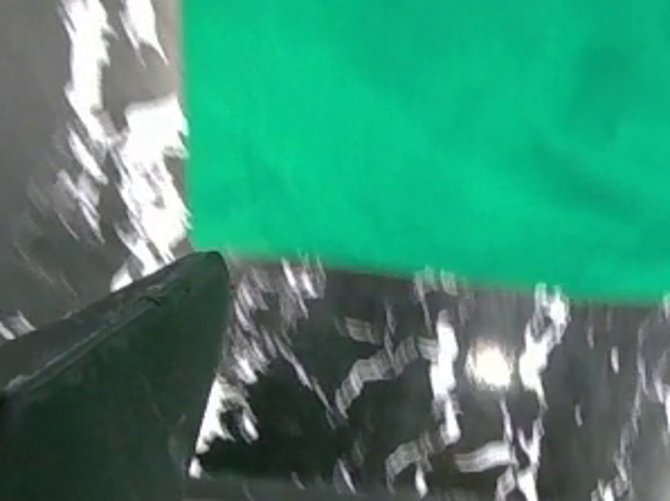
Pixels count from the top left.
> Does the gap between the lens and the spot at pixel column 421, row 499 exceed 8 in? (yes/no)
Yes
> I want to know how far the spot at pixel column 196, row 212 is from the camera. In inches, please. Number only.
11.8
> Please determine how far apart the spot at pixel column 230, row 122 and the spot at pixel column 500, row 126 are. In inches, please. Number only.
3.3
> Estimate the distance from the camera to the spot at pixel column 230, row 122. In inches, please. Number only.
11.0
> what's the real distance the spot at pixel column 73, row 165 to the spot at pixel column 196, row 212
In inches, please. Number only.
1.6
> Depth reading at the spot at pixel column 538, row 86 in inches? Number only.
10.3
